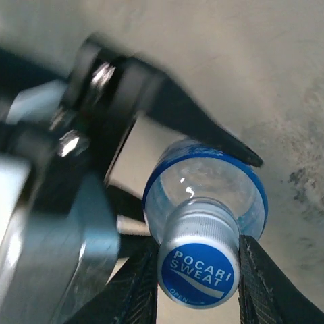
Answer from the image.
(1) how far r the fingers from the blue-topped cap at (197, 270)
I need it in centimeters. Format: JSON
Solution: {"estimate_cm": 1.0}
